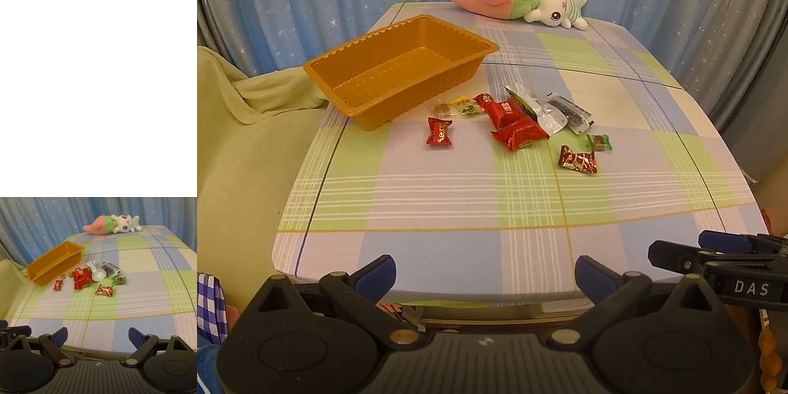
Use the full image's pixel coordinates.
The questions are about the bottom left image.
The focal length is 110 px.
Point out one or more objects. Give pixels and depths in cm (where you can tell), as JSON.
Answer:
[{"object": "red-brown candy", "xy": [104, 290], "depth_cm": 32.5}, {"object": "empty orange tray", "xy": [56, 263]}, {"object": "green-wrapped sweet", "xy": [119, 281], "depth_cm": 33.7}, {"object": "small red candy", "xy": [57, 285], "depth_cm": 40.1}, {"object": "silver pouch", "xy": [111, 269], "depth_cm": 37.1}]

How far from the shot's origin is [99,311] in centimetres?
29.9

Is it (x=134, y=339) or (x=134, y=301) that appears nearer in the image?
(x=134, y=339)

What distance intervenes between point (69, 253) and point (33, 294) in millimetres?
296

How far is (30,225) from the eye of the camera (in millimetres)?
846

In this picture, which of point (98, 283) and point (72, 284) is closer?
point (98, 283)

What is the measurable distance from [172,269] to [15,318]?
632 mm

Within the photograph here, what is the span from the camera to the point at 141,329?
9.31 inches

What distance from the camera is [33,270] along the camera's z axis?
53.0 cm

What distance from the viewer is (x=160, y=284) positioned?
30.7 cm

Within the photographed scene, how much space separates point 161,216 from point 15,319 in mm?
1129

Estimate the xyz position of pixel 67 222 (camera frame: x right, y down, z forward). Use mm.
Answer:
(-268, -642, 810)

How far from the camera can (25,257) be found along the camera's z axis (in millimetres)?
1139

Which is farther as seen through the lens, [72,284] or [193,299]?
[72,284]

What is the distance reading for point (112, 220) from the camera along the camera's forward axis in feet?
1.963

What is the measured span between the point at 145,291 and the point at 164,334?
0.451 ft

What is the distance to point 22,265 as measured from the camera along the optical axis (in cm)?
118.4

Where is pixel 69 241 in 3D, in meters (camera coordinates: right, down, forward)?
(-0.156, -0.290, 0.547)
